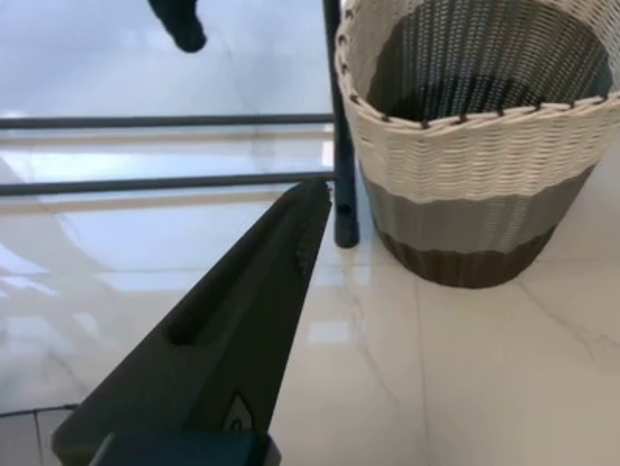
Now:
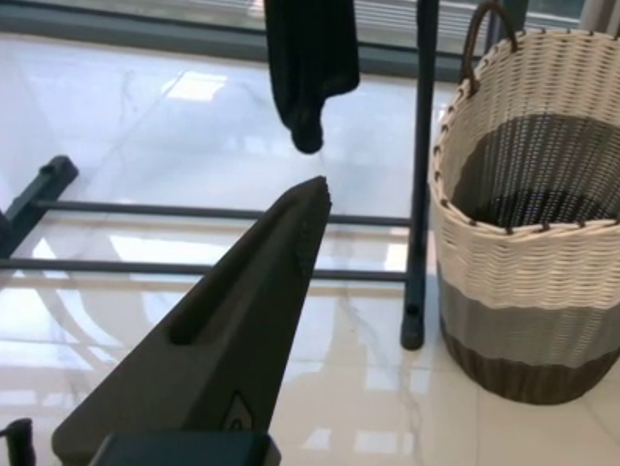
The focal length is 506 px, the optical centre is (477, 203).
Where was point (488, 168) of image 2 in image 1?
[408, 55]
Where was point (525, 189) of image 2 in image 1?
[451, 76]
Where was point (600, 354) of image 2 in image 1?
[530, 237]
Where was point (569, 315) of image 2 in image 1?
[496, 203]
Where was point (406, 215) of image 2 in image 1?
[328, 110]
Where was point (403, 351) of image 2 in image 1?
[339, 249]
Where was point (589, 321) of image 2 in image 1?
[517, 207]
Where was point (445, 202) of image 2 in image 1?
[355, 98]
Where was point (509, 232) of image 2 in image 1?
[425, 126]
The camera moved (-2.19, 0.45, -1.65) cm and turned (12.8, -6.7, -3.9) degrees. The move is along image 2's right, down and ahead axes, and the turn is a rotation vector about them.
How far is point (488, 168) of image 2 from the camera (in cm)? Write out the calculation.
Match in image 1: (408, 55)
Lens distortion: small
Without the rotation = (408, 55) rotated by (-12.8, 6.7, 3.9) degrees = (475, 171)
Parallax in x = 475 - 488 = -13 px
Pixels from centre = 475 - 477 = -2 px
Depth = (focal length * move right - pixels from centre * move ahead) / parallax = (506 * (-2.19) - (-2) * (-1.65)) / (-13) = (-1108.14 - 3.3) / (-13) = -1111.44 / (-13) = 85.5 cm
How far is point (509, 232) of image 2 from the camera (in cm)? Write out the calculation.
Match in image 1: (425, 126)
Lens distortion: small
Without the rotation = (425, 126) rotated by (-12.8, 6.7, 3.9) degrees = (486, 239)
Parallax in x = 486 - 509 = -23 px
Pixels from centre = 486 - 477 = 9 px
Depth = (focal length * move right - pixels from centre * move ahead) / parallax = (506 * (-2.19) - 9 * (-1.65)) / (-23) = (-1108.14 - (-14.85)) / (-23) = -1093.29 / (-23) = 47.5 cm
